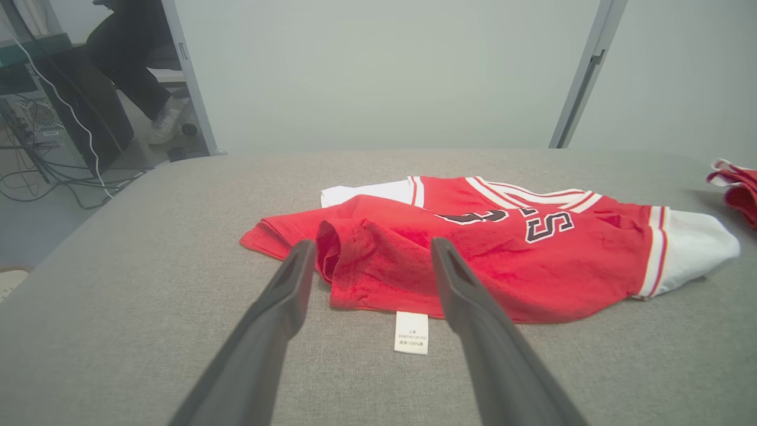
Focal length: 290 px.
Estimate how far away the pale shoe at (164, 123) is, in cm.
159.8
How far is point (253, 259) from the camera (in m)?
0.289
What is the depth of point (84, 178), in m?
1.181
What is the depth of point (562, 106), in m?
0.797
